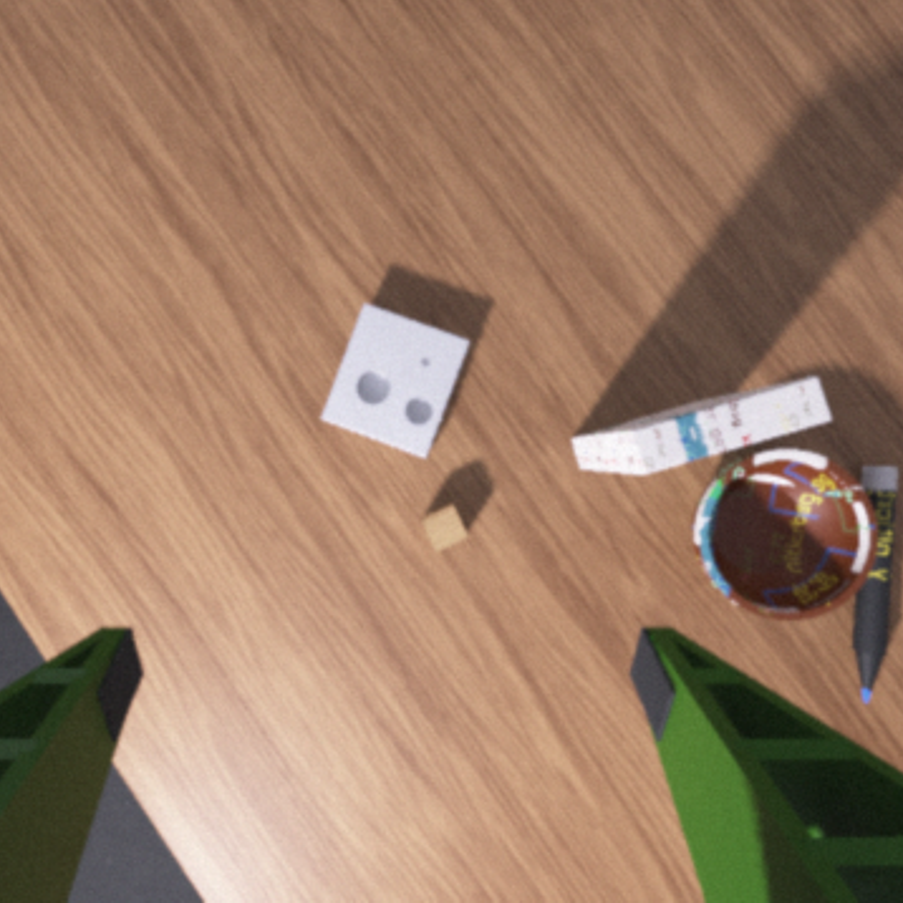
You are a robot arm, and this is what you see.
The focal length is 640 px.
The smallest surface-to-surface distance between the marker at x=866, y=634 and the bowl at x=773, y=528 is 14 mm.
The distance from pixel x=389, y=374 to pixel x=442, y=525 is 103 mm.
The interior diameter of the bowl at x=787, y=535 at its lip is 90 mm.
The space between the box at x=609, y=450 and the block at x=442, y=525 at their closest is 85 mm.
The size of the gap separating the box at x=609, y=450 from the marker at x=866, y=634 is 94 mm.
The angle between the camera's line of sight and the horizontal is 89°.
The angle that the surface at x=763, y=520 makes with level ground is 0°.
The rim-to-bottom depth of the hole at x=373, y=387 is 12 mm.
